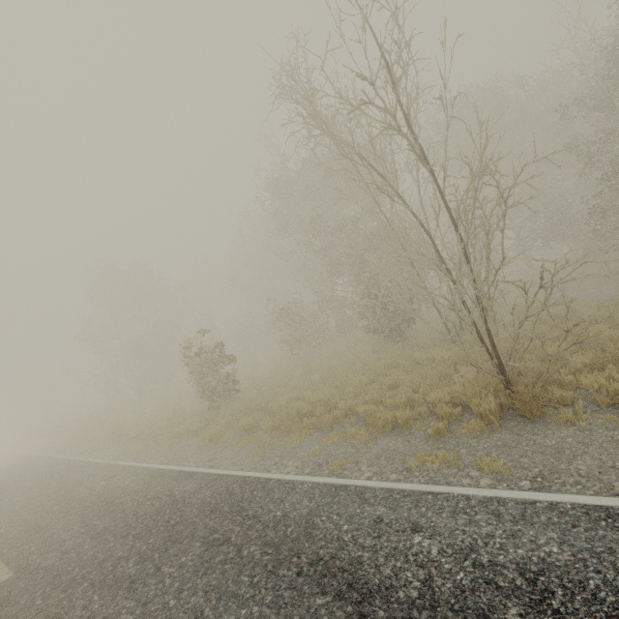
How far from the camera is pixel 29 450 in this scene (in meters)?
21.3

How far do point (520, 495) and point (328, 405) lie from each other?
22.0 feet

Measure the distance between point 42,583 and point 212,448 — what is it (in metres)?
4.91

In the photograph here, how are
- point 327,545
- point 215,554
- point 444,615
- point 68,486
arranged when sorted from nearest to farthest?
point 444,615 < point 327,545 < point 215,554 < point 68,486

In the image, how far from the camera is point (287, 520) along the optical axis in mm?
4938

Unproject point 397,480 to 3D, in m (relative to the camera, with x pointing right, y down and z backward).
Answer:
(1.52, 2.94, -5.32)

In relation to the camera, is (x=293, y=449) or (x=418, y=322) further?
(x=418, y=322)

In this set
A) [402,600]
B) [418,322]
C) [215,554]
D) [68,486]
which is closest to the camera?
[402,600]

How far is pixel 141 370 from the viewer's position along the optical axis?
2864 centimetres

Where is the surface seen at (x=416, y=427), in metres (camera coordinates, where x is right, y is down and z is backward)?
(2.39, 2.65, -6.93)

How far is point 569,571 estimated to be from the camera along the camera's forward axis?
292 centimetres

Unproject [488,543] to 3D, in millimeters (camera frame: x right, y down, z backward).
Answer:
(2007, 2613, -3463)

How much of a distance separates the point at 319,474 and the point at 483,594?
3712 mm

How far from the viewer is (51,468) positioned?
43.9 ft

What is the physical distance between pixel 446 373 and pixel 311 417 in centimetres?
429

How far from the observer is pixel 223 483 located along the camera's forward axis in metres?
6.98

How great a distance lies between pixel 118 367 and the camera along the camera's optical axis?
27562mm

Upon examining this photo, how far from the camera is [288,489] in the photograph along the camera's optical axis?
19.2 feet

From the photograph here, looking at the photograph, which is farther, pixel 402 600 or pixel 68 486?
pixel 68 486

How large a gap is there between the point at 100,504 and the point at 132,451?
210 inches

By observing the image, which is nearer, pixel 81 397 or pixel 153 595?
pixel 153 595

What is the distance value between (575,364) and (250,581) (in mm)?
7878
